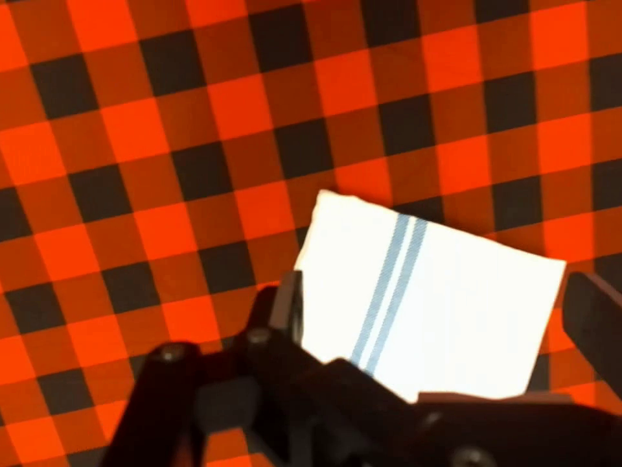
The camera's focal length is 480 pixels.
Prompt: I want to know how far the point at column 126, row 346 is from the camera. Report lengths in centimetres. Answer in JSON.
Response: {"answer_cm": 42.3}

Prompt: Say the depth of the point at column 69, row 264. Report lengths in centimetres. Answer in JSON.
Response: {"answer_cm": 40.3}

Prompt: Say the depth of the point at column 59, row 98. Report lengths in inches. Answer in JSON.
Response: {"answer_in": 14.5}

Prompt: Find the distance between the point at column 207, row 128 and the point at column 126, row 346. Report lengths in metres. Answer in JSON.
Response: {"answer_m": 0.202}

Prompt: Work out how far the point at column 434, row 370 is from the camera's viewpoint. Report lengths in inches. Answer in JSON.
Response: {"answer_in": 16.3}

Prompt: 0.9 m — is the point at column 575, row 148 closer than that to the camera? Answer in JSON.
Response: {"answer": true}

